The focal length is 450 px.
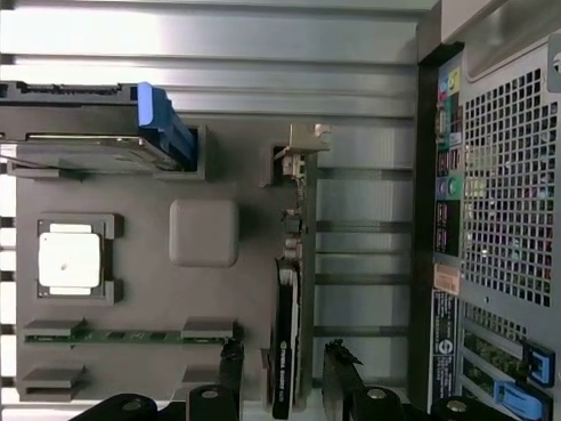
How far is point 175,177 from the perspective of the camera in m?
0.29

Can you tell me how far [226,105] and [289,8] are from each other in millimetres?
86

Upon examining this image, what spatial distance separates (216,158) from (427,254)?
0.17 meters

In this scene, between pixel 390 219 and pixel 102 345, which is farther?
pixel 390 219

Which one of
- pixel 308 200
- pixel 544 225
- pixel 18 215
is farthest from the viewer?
pixel 18 215

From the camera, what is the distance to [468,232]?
28.0cm

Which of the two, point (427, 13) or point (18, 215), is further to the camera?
point (427, 13)

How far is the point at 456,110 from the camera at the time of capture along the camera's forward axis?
0.30 metres

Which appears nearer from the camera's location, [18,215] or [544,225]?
[544,225]

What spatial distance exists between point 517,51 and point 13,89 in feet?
0.79

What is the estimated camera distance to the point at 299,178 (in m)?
0.26

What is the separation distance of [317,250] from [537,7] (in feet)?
0.65

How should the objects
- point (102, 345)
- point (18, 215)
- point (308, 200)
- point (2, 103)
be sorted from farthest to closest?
point (18, 215)
point (102, 345)
point (308, 200)
point (2, 103)

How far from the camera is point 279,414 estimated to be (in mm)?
261

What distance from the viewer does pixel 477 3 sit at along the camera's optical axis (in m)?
0.24

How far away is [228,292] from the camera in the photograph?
0.33 metres

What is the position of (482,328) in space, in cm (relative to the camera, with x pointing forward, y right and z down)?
(27.0, 12.1, 7.0)

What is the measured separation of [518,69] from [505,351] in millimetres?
148

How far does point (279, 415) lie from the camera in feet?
0.86

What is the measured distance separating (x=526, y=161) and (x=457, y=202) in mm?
73

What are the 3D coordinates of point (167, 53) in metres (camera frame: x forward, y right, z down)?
(0.331, -0.084, -0.116)

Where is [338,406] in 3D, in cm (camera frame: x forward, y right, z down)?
(11.5, 1.5, 5.1)

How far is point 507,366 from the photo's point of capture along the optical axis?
24.2 cm
